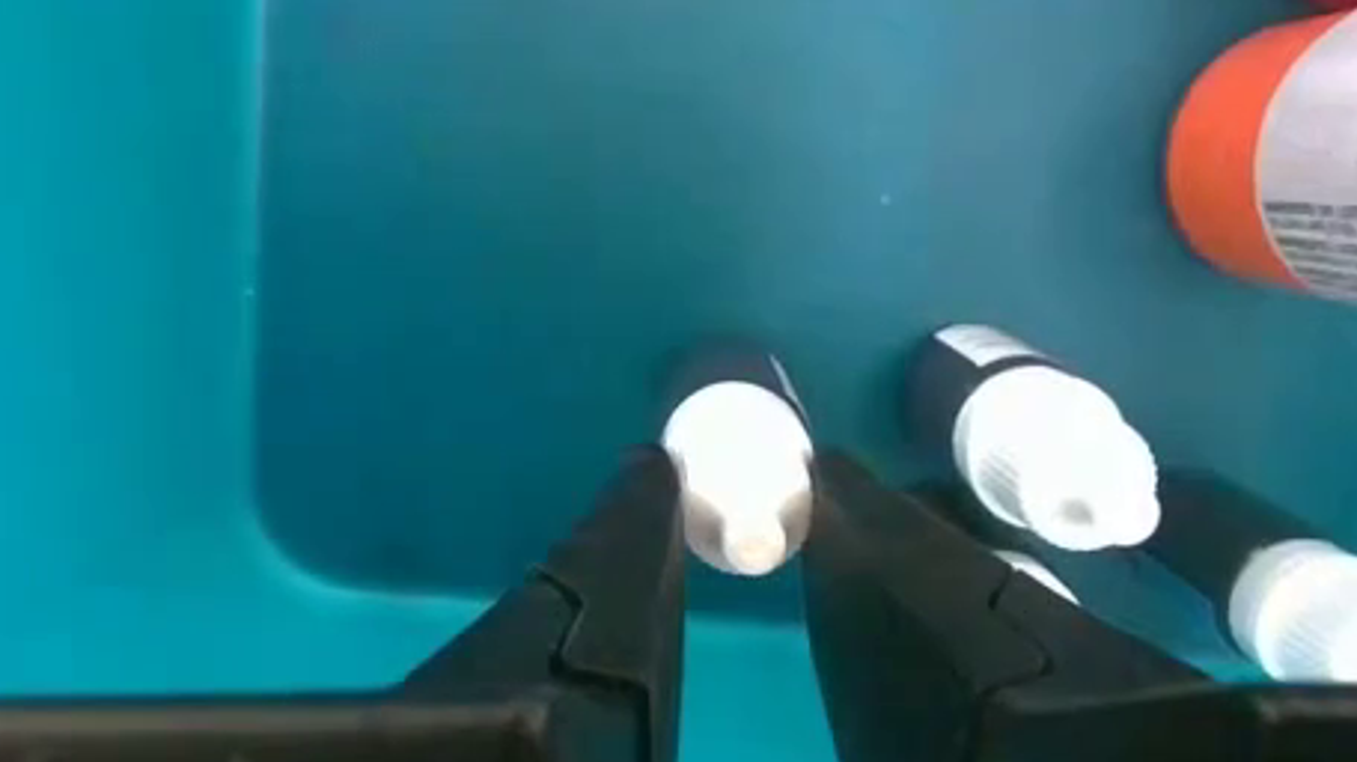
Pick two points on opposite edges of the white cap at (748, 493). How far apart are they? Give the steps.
Physical span ≈ 2.1 cm
Opposite edges: (722, 383), (768, 574)
Span in pixels = √((768 - 722)² + (574 - 383)²) = 196 px
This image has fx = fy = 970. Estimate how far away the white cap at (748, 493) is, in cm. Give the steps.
Depth = focal length · physical span / span in pixels = 970 · 2.1 / 196 = 10.4 cm
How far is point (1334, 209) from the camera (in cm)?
9.9
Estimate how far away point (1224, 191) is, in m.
0.116
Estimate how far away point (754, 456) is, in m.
0.098
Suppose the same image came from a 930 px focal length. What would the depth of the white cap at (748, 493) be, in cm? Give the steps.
Depth = focal length · physical span / span in pixels = 930 · 2.1 / 196 = 10.0 cm
